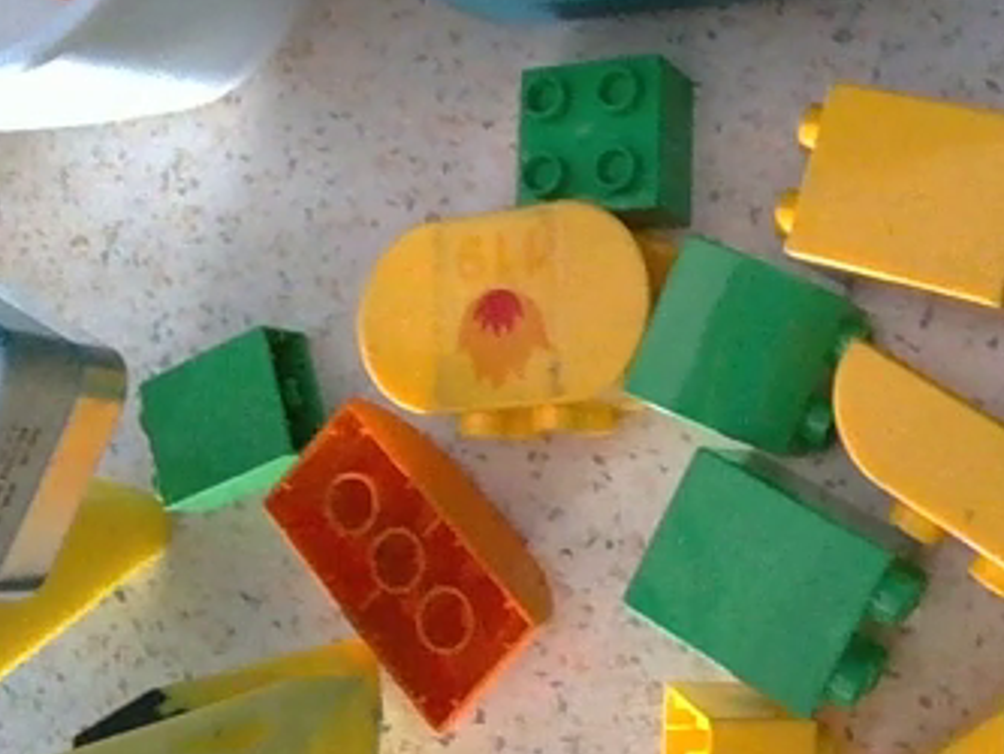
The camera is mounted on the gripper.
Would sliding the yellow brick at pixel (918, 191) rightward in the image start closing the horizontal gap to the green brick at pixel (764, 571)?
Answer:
No.
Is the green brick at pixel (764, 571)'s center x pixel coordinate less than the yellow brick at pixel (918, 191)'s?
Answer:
Yes.
